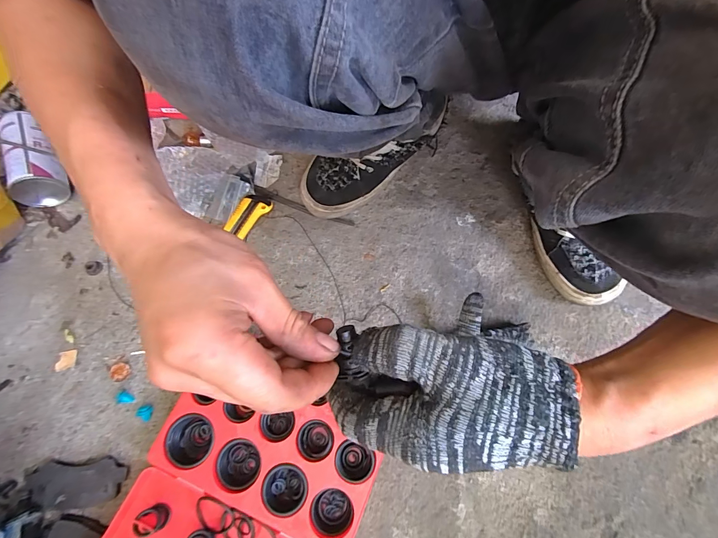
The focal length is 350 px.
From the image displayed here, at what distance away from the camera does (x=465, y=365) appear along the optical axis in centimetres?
16.8

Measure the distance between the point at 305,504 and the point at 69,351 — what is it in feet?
1.181

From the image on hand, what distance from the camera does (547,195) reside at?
16.6 centimetres

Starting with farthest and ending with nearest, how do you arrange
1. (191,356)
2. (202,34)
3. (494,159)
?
(494,159) > (191,356) > (202,34)

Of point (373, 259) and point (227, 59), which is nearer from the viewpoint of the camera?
point (227, 59)

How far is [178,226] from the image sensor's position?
17.6 centimetres

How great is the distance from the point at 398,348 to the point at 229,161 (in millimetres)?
450

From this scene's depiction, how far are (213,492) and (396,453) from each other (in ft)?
0.968

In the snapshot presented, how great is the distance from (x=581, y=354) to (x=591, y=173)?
0.376 meters

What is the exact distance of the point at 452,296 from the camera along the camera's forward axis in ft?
1.523

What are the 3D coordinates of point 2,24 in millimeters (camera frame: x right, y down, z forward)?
(-212, -146, 208)

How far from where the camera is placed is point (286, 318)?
18.7 cm

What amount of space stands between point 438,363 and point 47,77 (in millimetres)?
268

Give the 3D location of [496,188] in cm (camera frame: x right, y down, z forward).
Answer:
(20.0, -11.7, 50.6)

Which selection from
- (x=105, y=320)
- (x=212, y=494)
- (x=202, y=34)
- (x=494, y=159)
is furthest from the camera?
(x=494, y=159)

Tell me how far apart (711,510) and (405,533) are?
1.099 ft

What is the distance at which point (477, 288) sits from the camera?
1.542 ft

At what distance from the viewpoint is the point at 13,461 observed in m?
0.407

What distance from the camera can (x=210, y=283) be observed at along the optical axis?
0.531ft

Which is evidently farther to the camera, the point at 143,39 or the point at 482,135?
the point at 482,135

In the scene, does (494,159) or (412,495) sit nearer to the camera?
(412,495)

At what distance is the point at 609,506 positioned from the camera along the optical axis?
38.8 centimetres

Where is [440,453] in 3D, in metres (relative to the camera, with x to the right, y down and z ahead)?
(0.038, 0.086, 0.162)
